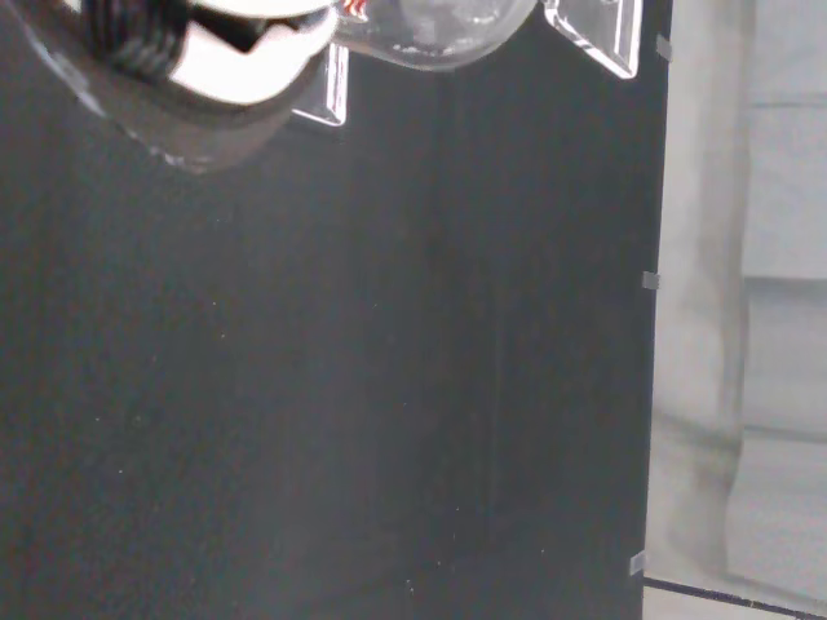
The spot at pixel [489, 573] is 0.0cm above the table.
